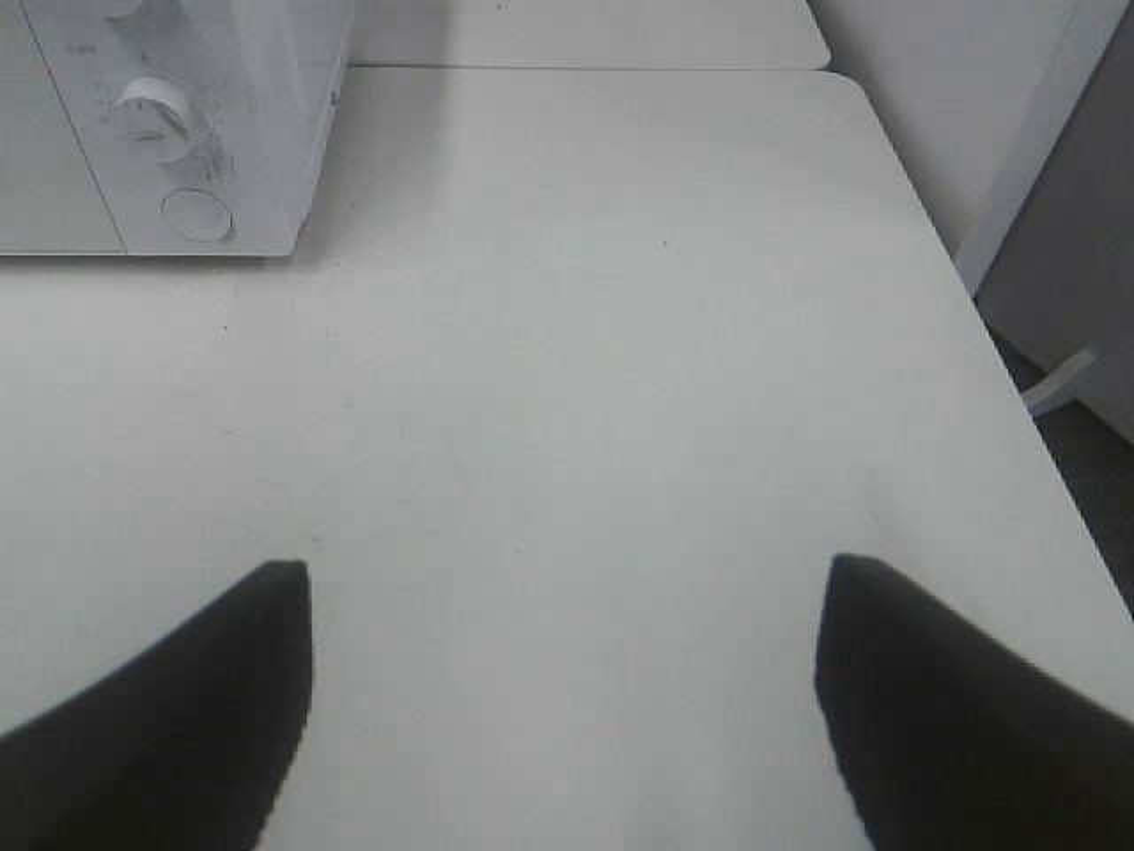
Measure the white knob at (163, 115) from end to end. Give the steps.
Physical span ~ 3.6 cm
Edges: (128, 139), (190, 97)
Span in pixels = sqrt((190 - 128)**2 + (139 - 97)**2) = 75 px
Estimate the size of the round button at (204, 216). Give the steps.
Physical span ~ 3.6 cm
Edges: (163, 216), (231, 216)
Span in pixels = 231 - 163 = 68 px
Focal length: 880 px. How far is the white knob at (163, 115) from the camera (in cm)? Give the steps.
Depth = focal length * physical span / span in pixels = 880 * 3.6 / 75 = 42.2 cm
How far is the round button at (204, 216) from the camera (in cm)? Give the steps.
Depth = focal length * physical span / span in pixels = 880 * 3.6 / 68 = 46.6 cm
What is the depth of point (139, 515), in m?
0.414
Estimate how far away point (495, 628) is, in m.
0.381
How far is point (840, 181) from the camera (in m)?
0.607
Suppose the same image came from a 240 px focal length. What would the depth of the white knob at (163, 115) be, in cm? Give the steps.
Depth = focal length * physical span / span in pixels = 240 * 3.6 / 75 = 11.5 cm
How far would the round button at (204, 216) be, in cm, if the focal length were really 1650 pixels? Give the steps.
Depth = focal length * physical span / span in pixels = 1650 * 3.6 / 68 = 87.4 cm
